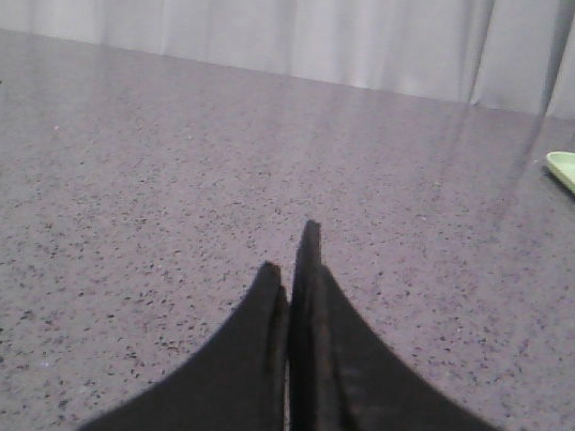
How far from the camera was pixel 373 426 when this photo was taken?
0.207ft

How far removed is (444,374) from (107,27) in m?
0.669

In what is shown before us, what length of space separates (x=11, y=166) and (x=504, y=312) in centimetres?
32.0

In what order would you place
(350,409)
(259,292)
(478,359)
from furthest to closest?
(478,359), (259,292), (350,409)

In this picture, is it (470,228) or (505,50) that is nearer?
(470,228)

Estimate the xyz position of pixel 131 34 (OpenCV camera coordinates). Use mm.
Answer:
(-217, -251, 724)

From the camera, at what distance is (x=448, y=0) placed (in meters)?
0.680

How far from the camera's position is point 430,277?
30.4cm

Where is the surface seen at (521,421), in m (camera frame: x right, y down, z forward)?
(0.094, 0.083, 0.216)

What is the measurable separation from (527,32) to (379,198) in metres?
0.452

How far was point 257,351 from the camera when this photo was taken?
82mm

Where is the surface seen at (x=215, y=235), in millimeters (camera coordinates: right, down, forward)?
(-42, 12, 312)

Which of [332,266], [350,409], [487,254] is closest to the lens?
[350,409]

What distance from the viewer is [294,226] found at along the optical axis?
13.25 inches

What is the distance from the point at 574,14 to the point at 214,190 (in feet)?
1.928

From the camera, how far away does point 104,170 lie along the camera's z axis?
36.9cm

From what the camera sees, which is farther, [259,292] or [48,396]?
[48,396]

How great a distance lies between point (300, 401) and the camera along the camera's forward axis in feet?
0.303

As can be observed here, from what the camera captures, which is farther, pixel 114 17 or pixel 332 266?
pixel 114 17

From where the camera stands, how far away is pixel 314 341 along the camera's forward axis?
90 mm

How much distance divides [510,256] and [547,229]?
6.7 cm

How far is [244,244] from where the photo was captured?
1.010 ft

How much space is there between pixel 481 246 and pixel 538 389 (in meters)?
0.127
